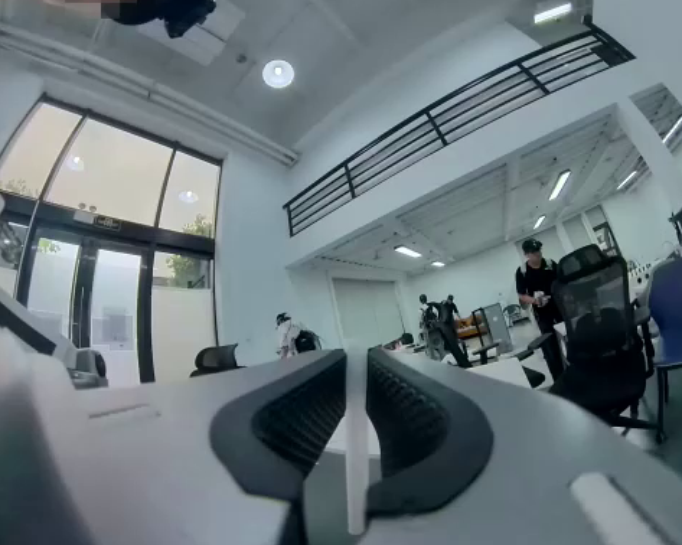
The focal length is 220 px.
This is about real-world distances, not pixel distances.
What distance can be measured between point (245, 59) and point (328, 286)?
4563 millimetres

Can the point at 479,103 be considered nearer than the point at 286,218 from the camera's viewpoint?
Yes

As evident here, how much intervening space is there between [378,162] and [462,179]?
50.61 inches

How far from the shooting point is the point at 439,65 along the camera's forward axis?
2.284 m

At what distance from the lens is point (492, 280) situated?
203.13 inches

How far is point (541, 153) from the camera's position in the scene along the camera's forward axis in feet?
6.496

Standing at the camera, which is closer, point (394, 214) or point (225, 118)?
point (394, 214)

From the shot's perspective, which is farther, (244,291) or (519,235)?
(519,235)

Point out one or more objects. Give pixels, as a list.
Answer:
- white straw (355, 462)

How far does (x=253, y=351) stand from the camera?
9.926 feet

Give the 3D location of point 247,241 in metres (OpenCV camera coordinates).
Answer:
(-1.556, -0.487, 3.455)

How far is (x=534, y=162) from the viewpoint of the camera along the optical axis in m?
2.163

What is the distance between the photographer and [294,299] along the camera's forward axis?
383.7cm

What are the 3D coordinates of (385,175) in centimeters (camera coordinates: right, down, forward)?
(63.2, -138.5, 286.5)

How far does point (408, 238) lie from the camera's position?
13.580 feet

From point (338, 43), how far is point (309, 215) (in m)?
3.075

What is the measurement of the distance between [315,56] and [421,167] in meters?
2.877

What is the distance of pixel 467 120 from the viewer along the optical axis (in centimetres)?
207.0
